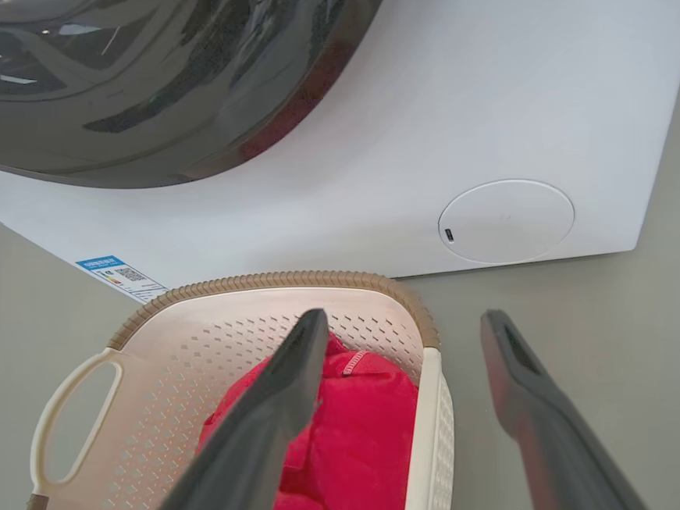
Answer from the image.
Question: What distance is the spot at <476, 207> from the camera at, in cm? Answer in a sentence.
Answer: The spot at <476, 207> sits 27.7 centimeters from the camera.

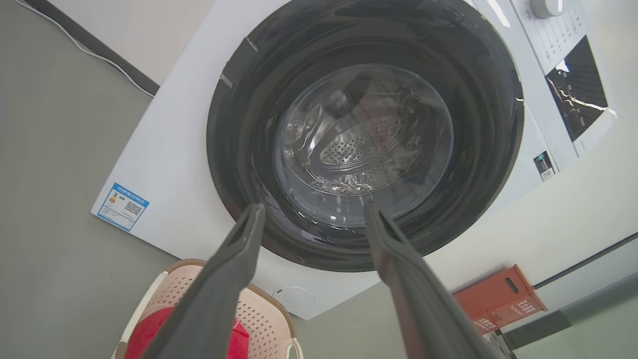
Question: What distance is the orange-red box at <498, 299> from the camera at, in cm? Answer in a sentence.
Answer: The orange-red box at <498, 299> sits 117.3 centimeters from the camera.

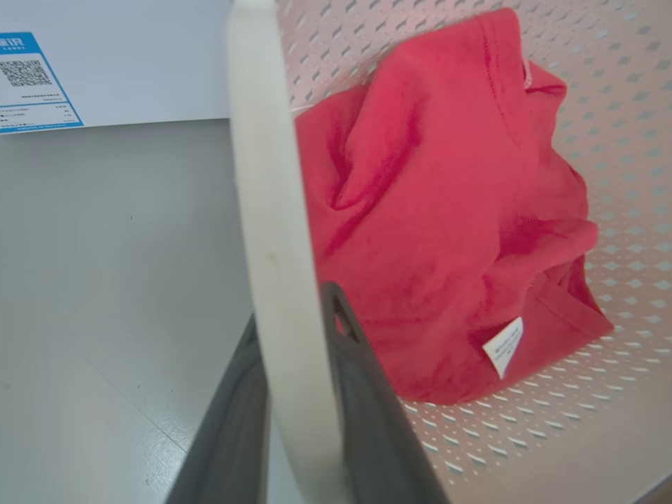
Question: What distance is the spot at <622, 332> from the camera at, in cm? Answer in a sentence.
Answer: The spot at <622, 332> sits 21.3 centimeters from the camera.

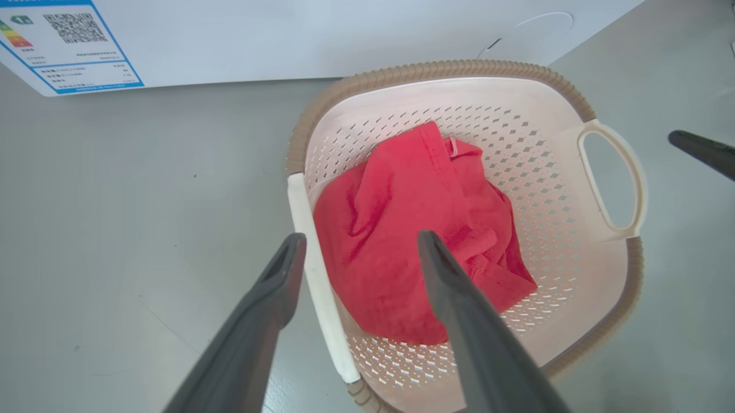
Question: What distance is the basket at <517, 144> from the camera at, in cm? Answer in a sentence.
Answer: The basket at <517, 144> sits 26.4 centimeters from the camera.

